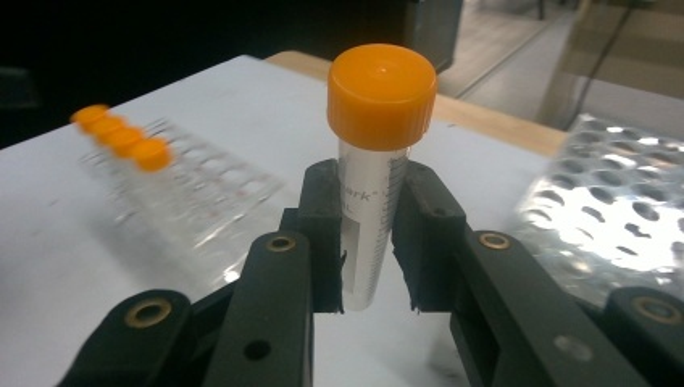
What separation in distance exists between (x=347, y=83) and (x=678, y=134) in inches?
87.57

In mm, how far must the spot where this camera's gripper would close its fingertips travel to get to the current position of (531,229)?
144

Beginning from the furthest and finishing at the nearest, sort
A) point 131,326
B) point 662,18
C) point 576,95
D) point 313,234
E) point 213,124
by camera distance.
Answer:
point 576,95
point 662,18
point 213,124
point 313,234
point 131,326

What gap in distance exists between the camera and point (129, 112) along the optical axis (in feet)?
1.585

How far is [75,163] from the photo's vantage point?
39.7 cm

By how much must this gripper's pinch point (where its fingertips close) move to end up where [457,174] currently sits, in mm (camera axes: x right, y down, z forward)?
(110, -25, 249)

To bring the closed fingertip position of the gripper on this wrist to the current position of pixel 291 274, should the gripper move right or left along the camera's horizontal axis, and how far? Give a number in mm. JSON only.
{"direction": "left", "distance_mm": 18}

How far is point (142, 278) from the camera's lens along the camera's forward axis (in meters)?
0.281

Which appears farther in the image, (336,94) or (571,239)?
(571,239)

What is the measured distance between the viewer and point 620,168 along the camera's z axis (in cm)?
25.0

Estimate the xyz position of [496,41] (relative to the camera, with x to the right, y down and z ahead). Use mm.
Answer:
(1131, -1115, 2552)

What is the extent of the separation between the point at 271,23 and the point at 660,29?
1.283 meters

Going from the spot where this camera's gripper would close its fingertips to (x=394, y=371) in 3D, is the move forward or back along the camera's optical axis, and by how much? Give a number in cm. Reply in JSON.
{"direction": "forward", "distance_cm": 11.0}

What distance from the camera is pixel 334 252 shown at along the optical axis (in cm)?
7.5

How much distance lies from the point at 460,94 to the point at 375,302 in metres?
1.920

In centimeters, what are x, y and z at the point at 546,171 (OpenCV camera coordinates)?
(14.7, -1.5, 25.0)

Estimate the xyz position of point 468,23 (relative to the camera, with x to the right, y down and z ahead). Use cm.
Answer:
(104.1, -139.3, 285.8)

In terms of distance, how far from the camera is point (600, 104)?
1.840 metres

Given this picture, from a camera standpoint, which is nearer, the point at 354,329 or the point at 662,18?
the point at 354,329

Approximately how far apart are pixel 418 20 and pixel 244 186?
1.541m

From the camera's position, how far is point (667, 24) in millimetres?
1097

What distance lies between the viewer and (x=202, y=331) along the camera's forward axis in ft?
0.203

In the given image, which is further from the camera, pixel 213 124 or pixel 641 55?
pixel 641 55

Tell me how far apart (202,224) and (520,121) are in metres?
0.429

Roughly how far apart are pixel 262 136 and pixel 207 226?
22.3cm

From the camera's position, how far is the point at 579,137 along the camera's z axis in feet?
0.924

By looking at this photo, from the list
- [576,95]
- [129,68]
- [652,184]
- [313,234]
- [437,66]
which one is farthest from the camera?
[437,66]
